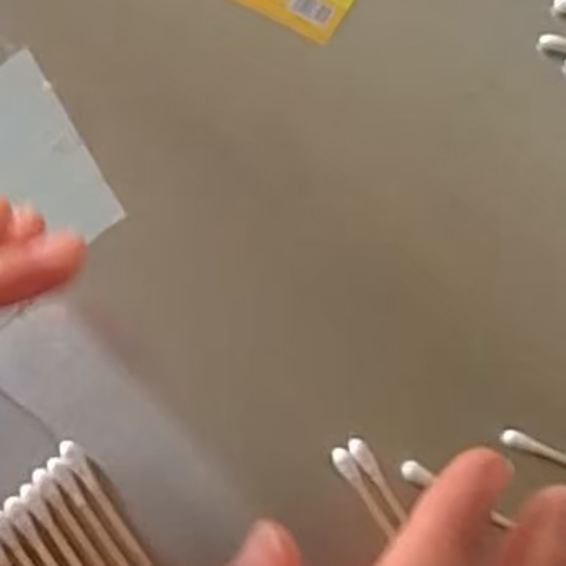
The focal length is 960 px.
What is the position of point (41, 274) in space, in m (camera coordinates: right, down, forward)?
(-0.056, -0.002, 0.223)

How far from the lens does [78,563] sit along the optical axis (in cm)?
26.3

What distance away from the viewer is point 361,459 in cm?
26.8

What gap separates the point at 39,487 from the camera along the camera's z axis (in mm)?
266

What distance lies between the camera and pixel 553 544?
0.689ft

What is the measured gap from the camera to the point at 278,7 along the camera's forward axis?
1.004ft

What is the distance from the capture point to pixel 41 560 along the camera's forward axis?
263 mm

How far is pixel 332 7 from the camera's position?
306 millimetres

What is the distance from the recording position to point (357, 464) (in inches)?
10.50

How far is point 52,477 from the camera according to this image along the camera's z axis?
0.873 feet
